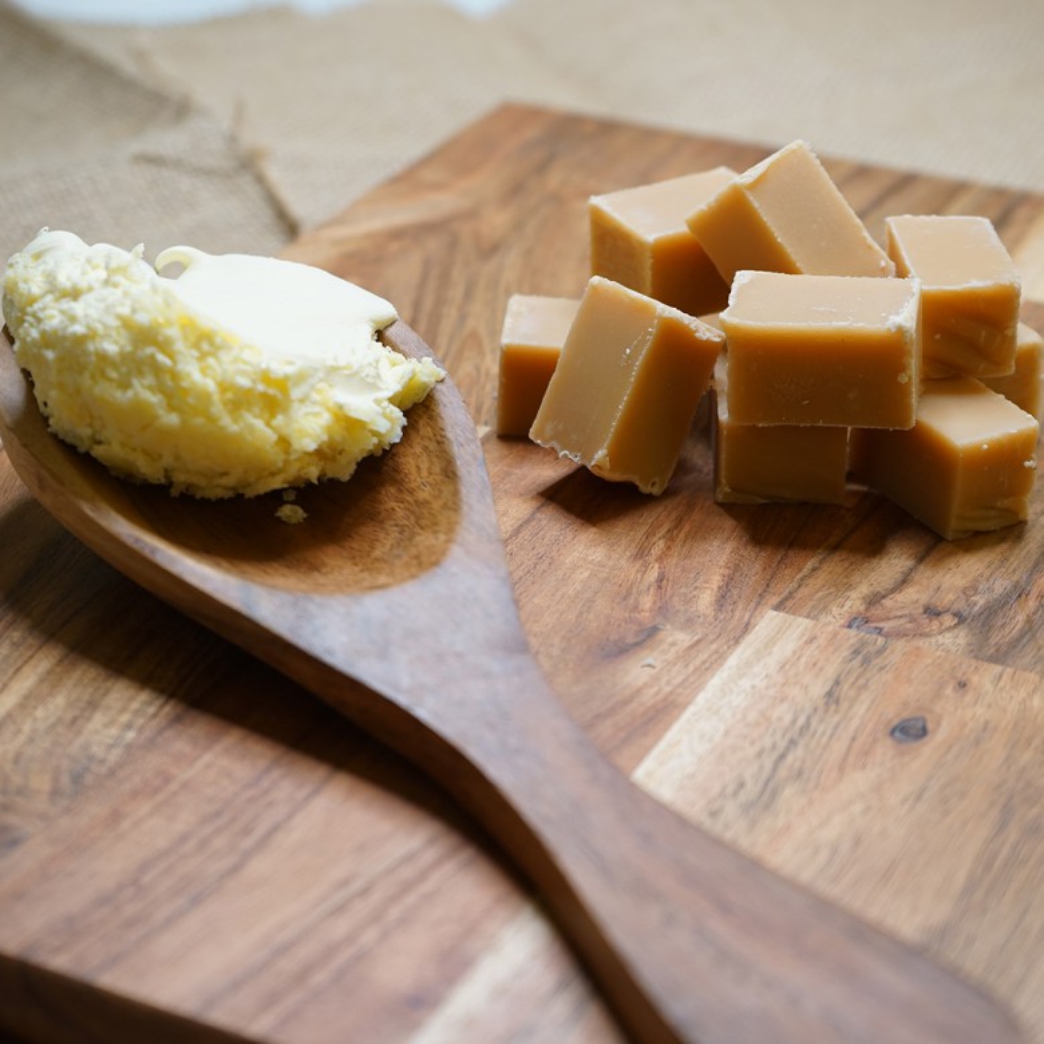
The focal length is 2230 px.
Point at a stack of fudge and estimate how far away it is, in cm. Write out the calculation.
Location: (786, 350)
Opposite edges: (509, 309), (1039, 386)
Size in the image = √((1039 − 509)² + (386 − 309)²) = 536 px
Real size ≈ 7.1 cm
Depth = focal length × real size ÷ size in the image = 2230 × 7.1 ÷ 536 = 29.5 cm
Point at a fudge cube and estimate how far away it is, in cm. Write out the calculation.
Location: (627, 386)
Opposite edges: (602, 477), (651, 297)
Size in the image = √((651 − 602)² + (477 − 297)²) = 187 px
Real size ≈ 2.5 cm
Depth = focal length × real size ÷ size in the image = 2230 × 2.5 ÷ 187 = 29.8 cm
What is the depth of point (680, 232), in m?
0.310
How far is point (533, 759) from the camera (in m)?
0.242
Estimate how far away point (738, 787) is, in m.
0.250
